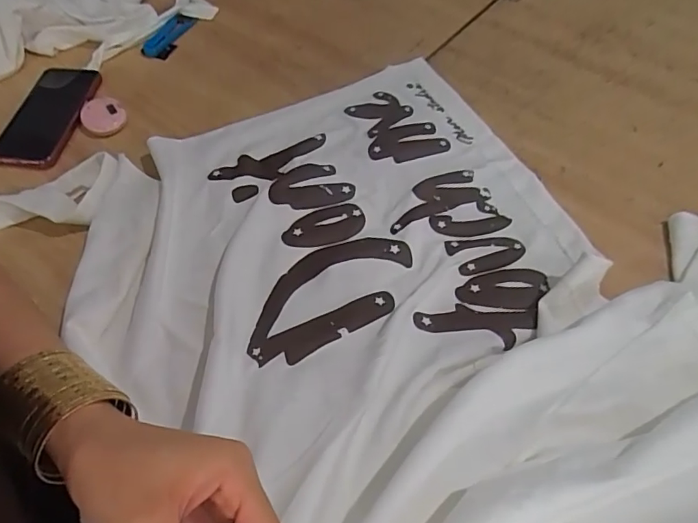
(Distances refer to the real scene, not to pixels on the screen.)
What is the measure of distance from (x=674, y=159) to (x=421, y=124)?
0.892ft

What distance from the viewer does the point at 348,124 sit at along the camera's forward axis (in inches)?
22.64

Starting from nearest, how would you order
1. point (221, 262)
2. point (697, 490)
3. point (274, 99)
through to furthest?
point (697, 490) → point (221, 262) → point (274, 99)

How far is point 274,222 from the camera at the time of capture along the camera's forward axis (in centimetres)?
49.6

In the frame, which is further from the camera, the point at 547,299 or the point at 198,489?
the point at 547,299

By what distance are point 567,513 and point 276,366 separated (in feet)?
0.724

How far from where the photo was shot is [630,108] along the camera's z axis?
1.973 ft

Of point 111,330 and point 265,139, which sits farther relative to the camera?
point 265,139

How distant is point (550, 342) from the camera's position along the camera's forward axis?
0.385m

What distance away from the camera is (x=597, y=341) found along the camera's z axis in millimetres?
394

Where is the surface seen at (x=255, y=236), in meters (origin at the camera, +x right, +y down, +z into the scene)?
(-0.094, -0.025, 0.488)

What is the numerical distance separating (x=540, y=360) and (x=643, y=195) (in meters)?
0.266

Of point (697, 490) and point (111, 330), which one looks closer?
point (697, 490)

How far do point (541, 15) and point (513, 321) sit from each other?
466 mm

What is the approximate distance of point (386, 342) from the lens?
41.0cm

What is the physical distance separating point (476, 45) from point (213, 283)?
1.535ft

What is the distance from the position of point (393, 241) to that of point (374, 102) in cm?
21.0

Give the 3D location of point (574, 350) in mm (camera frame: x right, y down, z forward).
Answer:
(168, 67, 387)

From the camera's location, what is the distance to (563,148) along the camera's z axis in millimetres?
563

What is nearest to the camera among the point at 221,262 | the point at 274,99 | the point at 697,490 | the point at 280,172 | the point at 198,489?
the point at 198,489

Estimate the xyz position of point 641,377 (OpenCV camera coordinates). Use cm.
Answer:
(21.7, 8.7, 38.9)

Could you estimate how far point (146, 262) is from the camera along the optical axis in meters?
0.467

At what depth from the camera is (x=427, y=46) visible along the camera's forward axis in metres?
0.661
